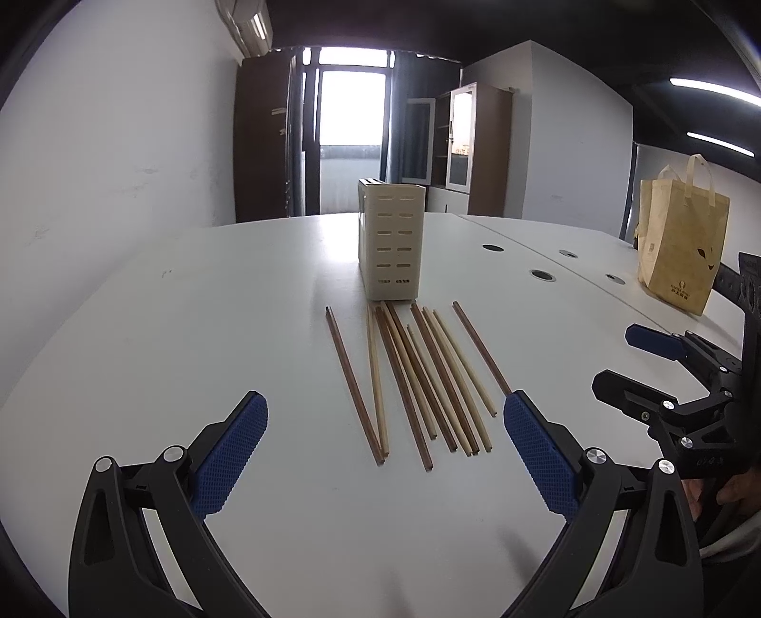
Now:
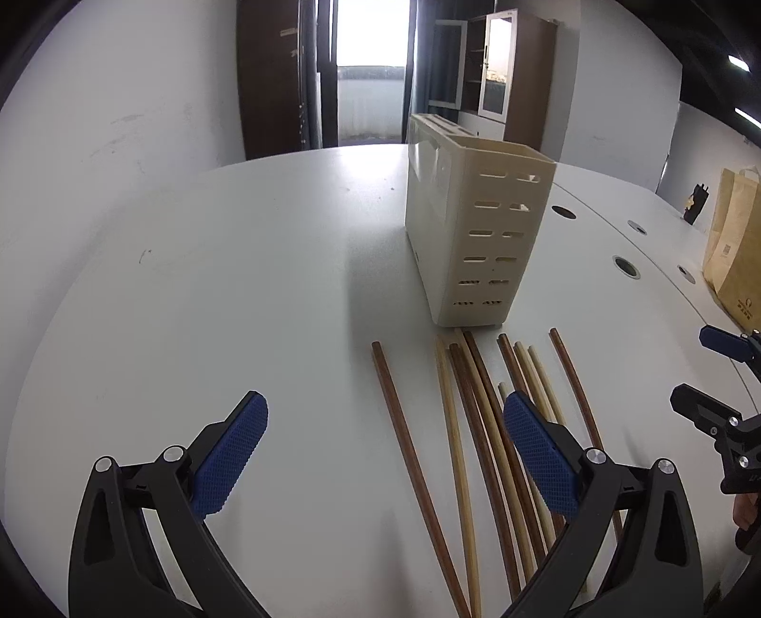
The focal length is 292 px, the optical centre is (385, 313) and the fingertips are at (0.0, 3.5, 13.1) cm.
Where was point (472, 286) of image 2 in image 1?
[386, 269]
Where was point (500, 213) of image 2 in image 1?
[394, 219]
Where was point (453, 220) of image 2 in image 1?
[368, 227]
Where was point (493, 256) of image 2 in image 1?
[395, 247]
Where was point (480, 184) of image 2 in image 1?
[379, 203]
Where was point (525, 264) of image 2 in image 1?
[419, 252]
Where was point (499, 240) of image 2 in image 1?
[397, 237]
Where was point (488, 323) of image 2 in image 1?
[404, 298]
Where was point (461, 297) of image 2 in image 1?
[380, 277]
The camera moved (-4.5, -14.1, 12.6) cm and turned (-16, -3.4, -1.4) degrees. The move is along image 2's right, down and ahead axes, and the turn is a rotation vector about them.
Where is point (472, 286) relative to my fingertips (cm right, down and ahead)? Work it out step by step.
Same point in image 1: (386, 269)
Lens distortion: small
With the camera's turn undone = (386, 269) rotated by (16, 3.4, 1.4) degrees = (407, 180)
Disparity in y = 180 - 286 = -106 px
Pixels from centre = 180 - 313 = -133 px
Depth = (focal length × move down - pixels from centre × move ahead) / disparity = (292 × (-14.1) - (-133) × 12.6) / (-106) = (-4117.2 - (-1675.8)) / (-106) = -2441.4 / (-106) = 23.0 cm
Right of the camera = (x - centre x) × depth / focal length = (472 - 385) × 23.0 / 292 = 6.9 cm
Down from the camera = (y - centre y) × depth / focal length = (286 - 313) × 23.0 / 292 = -2.1 cm
Offset = (right, down, depth) - fingertips = (6.9, -2.1, 23.0) - (0.0, 3.5, 13.1) = (6.9, -5.6, 9.9) cm
Would the fingertips close on that exact spot? no
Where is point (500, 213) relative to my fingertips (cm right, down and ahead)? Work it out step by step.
Same point in image 1: (394, 219)
Lens distortion: large, but it mostly cancels out here
With the camera's turn undone = (394, 219) rotated by (16, 3.4, 1.4) degrees = (418, 117)
Disparity in y = 117 - 213 = -96 px
Pixels from centre = 117 - 313 = -196 px
Depth = (focal length × move down - pixels from centre × move ahead) / disparity = (292 × (-14.1) - (-196) × 12.6) / (-96) = (-4117.2 - (-2469.6)) / (-96) = -1647.6 / (-96) = 17.2 cm
Right of the camera ≈ 7.5 cm
Down from the camera ≈ -6.5 cm
Offset = (right, down, depth) - fingertips = (7.5, -6.5, 17.2) - (0.0, 3.5, 13.1) = (7.5, -10.0, 4.1) cm
Would the fingertips close on that exact spot? no
